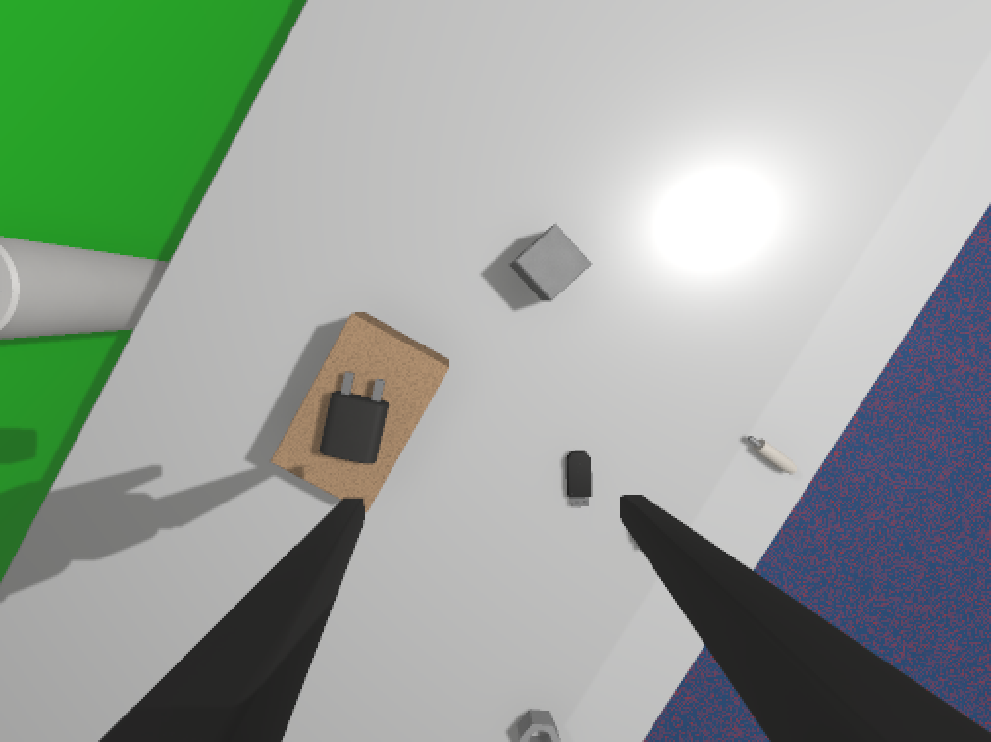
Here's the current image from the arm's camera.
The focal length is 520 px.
Moving straight along its axis, the tool tip reaches the level of the plug at 354,423 after 21cm.
The box at 401,395 lies ahead of the gripper tips, along the gripper axis, by 23cm.
Seen from the wrist camera, the plug at 772,456 is offset from the fingertips by 26cm right.
The lateral offset of the plug at 579,477 from the gripper fingertips is 9cm right.
The left/right gap between the gripper fingers and the spot at pixel 603,587 measures 12cm right.
The lateral offset of the block at 550,264 from the gripper fingertips is 6cm right.
Relative to where the gripper currently aims, the spot at pixel 585,615 lies 10cm right and 22cm down.
The approach depth from the fingertips to the plug at 579,477 is about 28cm.
